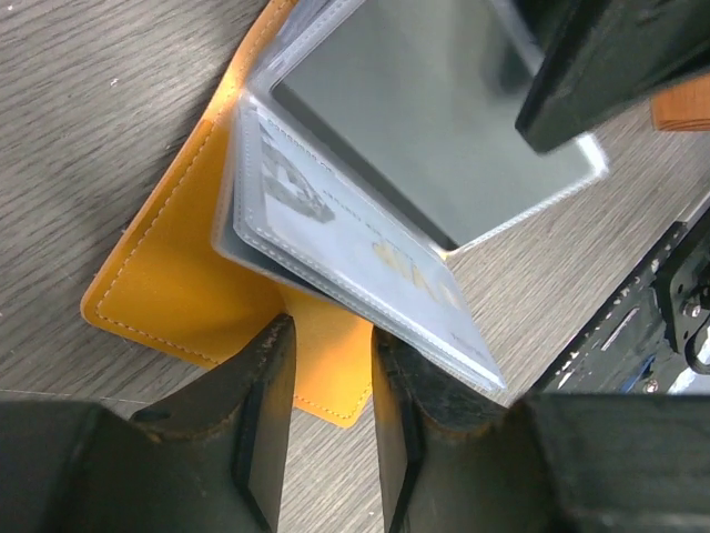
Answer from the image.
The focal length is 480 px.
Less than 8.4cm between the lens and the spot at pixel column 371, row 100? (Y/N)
N
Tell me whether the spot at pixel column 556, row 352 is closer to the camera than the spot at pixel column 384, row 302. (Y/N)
N
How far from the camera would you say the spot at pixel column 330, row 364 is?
about 16.2cm
